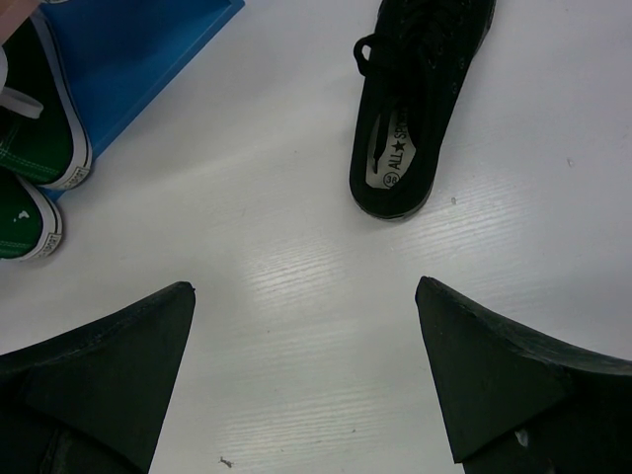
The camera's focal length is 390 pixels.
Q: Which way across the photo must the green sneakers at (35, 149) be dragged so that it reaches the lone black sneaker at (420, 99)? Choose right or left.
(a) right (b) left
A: a
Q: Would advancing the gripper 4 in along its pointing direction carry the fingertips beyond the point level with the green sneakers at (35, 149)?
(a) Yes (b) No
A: b
